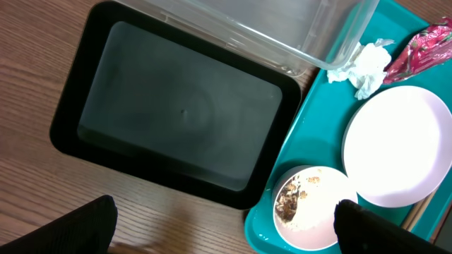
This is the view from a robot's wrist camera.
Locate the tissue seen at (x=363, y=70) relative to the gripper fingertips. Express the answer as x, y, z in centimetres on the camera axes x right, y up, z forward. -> (18.8, 11.3, 21.7)
